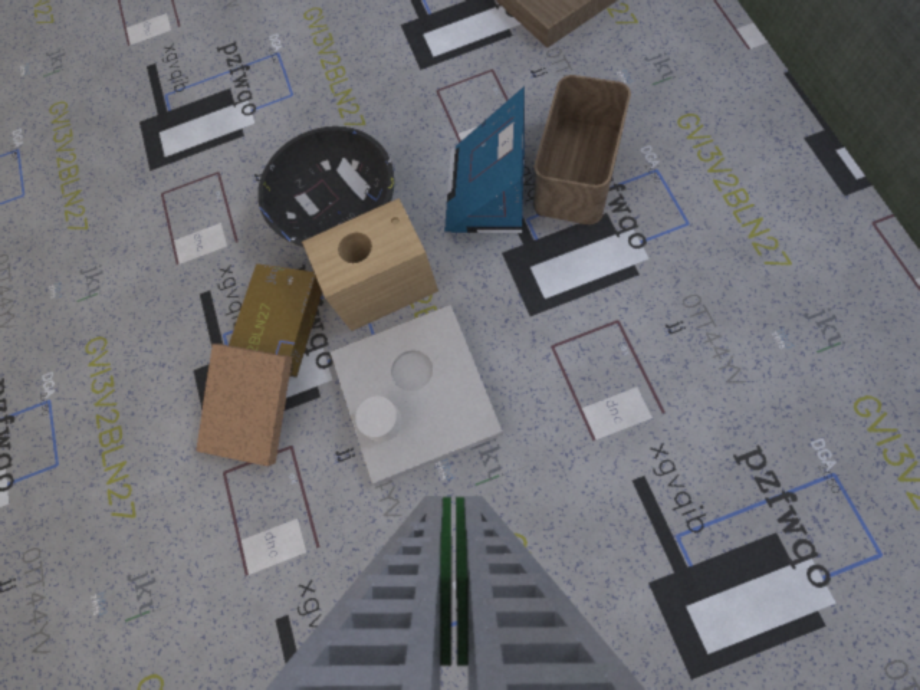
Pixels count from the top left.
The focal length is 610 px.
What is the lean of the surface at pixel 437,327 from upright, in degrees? approximately 90°
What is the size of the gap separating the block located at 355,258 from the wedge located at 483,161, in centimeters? approximately 2.7 cm
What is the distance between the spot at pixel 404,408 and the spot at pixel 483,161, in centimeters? approximately 21.6 cm
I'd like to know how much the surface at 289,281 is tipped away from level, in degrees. approximately 0°
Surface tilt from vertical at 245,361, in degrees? approximately 71°
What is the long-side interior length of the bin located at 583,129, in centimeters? approximately 10.0 cm
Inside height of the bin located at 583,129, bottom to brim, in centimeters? approximately 5.5 cm
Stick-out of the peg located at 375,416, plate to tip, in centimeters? approximately 2.1 cm
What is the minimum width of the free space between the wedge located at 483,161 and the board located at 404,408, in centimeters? approximately 7.5 cm
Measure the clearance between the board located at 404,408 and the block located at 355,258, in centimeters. approximately 1.6 cm
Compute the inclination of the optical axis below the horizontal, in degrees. approximately 70°
